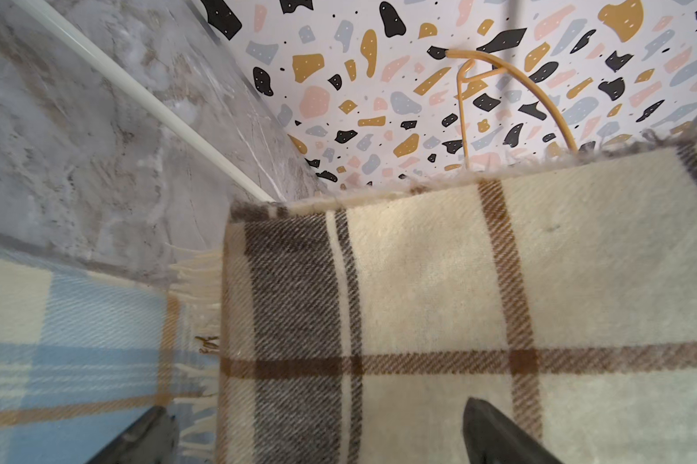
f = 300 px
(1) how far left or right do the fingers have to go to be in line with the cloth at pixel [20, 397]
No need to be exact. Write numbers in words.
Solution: Left one hundred fifty millimetres
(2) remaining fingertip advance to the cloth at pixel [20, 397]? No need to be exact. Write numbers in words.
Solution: Thirty-nine millimetres
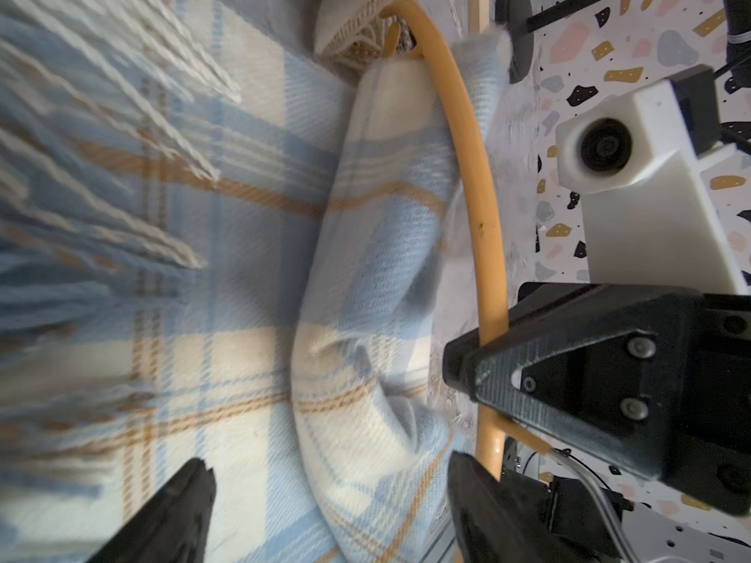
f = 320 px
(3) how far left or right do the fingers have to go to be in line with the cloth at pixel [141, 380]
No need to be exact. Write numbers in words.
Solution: Left sixty-nine millimetres
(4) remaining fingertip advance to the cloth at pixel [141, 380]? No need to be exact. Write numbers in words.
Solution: Twenty-six millimetres
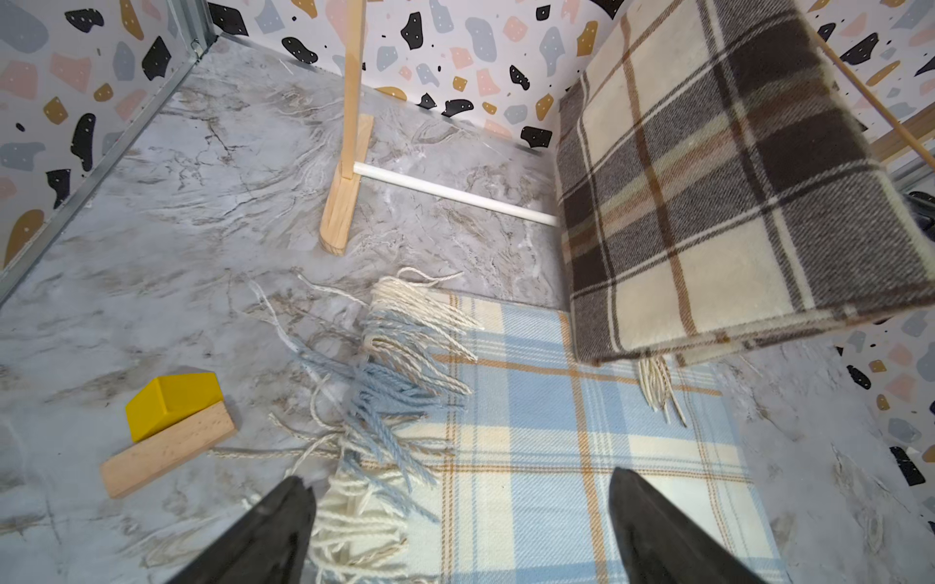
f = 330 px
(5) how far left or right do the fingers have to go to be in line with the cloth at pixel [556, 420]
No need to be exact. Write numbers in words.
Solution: Right ninety-eight millimetres
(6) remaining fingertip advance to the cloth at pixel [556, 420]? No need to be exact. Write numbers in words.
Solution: One hundred eighty-eight millimetres
